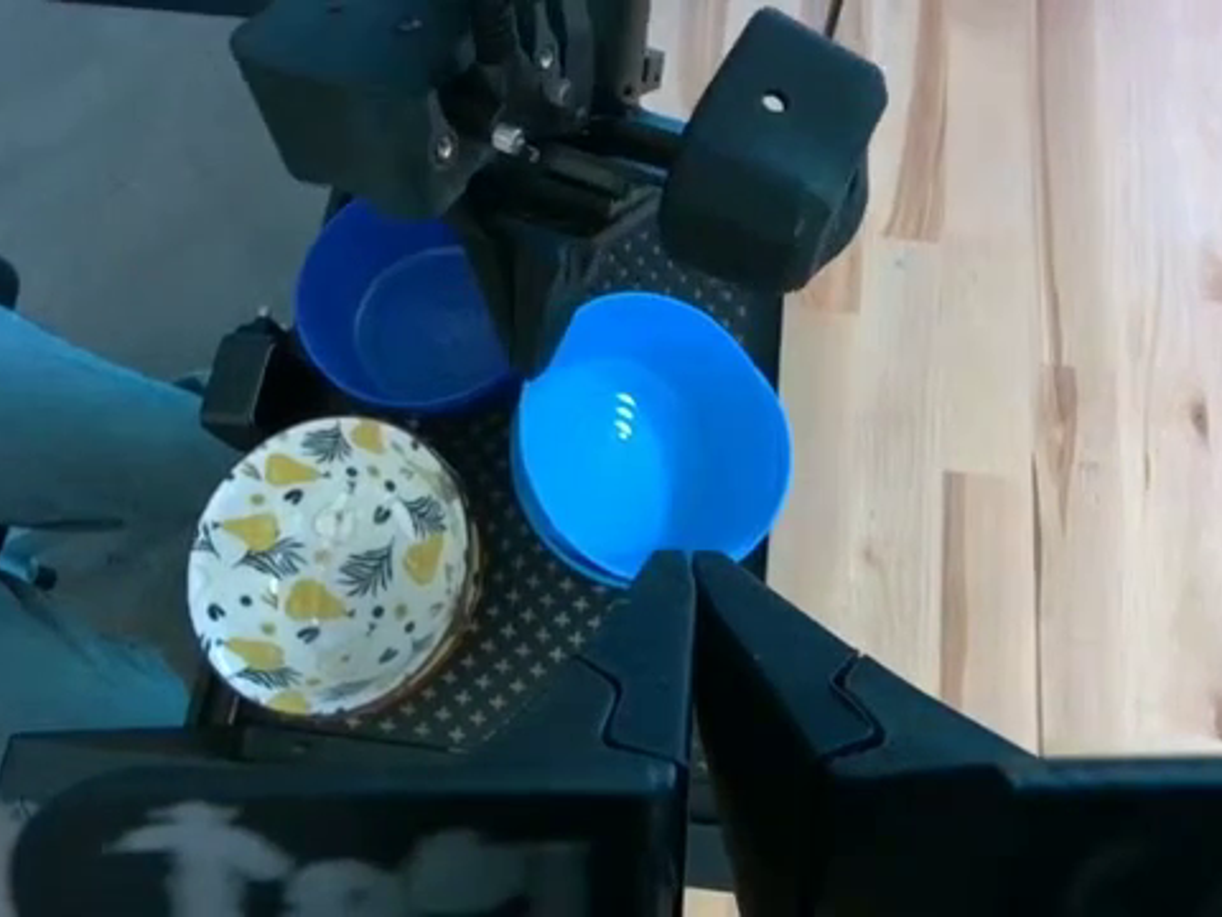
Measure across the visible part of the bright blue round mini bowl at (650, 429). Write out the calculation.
Real span ≈ 11.8 cm
Opposite edges: (518, 438), (790, 438)
Apparent span = 790 - 518 = 272 px
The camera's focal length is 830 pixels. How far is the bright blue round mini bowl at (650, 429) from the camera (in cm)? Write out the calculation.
Distance = focal length · real span / apparent span = 830 · 11.8 / 272 = 36.0 cm
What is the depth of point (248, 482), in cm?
34.6
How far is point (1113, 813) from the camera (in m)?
0.034
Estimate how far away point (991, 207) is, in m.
0.452
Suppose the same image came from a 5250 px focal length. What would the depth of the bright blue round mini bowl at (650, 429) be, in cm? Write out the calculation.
Distance = focal length · real span / apparent span = 5250 · 11.8 / 272 = 227.8 cm
